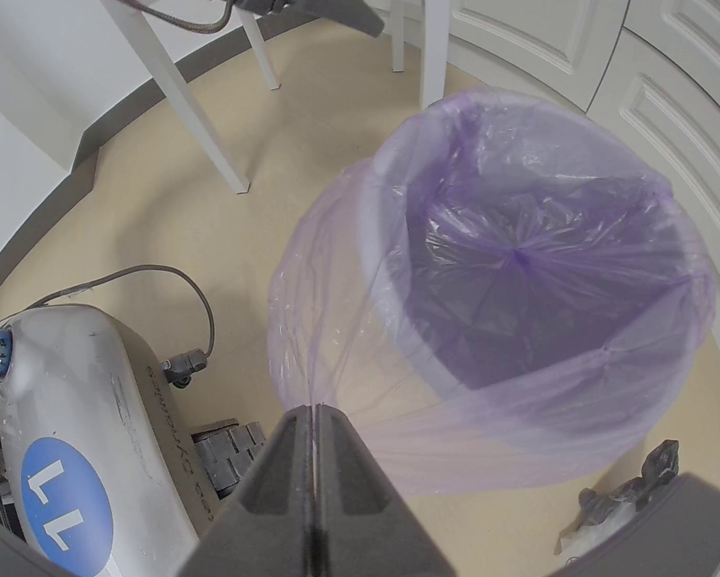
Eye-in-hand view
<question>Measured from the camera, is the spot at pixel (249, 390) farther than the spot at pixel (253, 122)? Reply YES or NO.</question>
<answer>NO</answer>
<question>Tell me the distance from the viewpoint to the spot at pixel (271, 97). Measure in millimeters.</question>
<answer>Approximately 572mm</answer>
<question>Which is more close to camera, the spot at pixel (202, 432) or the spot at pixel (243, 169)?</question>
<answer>The spot at pixel (202, 432)</answer>
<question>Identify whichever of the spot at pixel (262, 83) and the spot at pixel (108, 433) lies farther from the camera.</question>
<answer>The spot at pixel (262, 83)</answer>
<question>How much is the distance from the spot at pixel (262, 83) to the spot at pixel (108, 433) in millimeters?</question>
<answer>Approximately 845mm</answer>
